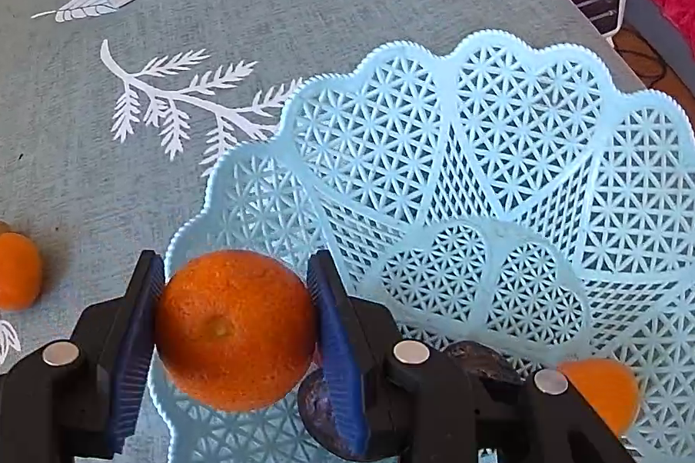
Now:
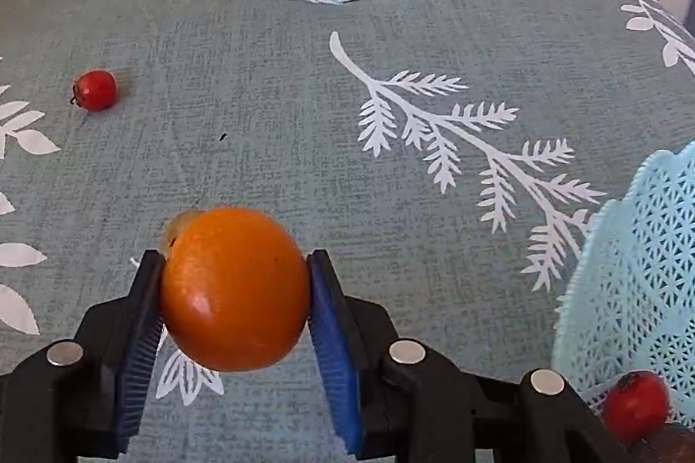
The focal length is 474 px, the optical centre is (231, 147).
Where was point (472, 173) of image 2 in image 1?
[199, 136]
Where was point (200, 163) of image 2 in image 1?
[5, 182]
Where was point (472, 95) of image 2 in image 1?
[212, 62]
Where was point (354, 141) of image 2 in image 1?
[107, 134]
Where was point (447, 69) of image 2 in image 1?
[195, 44]
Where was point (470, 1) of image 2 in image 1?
out of view
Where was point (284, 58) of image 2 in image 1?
[67, 76]
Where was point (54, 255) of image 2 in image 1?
out of view
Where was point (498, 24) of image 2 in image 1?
out of view
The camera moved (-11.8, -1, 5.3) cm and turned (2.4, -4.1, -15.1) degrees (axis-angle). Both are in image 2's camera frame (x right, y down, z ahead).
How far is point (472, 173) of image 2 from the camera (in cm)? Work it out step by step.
Same point in image 1: (199, 136)
Lens distortion: too large to triangulate
Estimated depth ≈ 21.3 cm
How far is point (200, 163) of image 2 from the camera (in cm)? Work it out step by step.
Same point in image 1: (5, 182)
Lens distortion: too large to triangulate
Estimated depth ≈ 25.1 cm
